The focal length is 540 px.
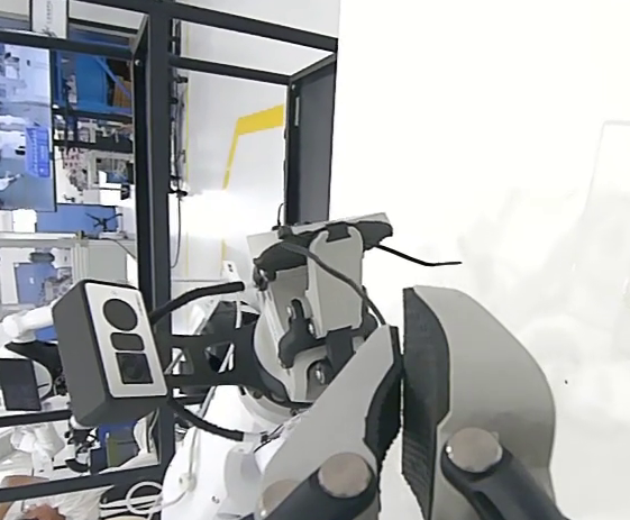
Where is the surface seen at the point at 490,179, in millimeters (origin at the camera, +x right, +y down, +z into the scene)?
(120, -56, 368)

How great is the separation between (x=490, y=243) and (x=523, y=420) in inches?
11.65

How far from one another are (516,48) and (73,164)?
3.108 meters

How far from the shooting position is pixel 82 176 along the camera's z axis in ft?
10.332

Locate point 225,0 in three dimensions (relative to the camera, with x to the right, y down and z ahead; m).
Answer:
(-0.458, -1.342, 3.006)

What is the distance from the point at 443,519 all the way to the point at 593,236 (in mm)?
248

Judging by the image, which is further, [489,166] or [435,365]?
[489,166]

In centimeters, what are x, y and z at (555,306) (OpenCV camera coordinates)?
(14.4, 2.8, 31.1)

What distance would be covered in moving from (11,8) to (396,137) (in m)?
3.456

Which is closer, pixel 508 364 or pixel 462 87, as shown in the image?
pixel 508 364

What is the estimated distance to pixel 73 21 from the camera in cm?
314.7

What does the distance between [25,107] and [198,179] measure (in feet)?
3.177

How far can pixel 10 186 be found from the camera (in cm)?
329.7

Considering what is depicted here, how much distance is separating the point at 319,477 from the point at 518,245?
0.961 feet

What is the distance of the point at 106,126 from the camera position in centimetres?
302.1

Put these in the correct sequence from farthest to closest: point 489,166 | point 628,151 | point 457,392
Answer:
point 489,166 → point 628,151 → point 457,392

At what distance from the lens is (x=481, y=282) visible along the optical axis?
1.243 feet

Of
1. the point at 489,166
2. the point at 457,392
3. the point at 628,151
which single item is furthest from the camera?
the point at 489,166

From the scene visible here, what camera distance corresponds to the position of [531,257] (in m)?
0.330

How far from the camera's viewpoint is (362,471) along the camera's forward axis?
0.274 feet

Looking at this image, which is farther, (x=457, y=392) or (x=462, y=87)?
(x=462, y=87)

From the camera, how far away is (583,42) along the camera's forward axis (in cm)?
28.9

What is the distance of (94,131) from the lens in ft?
9.994
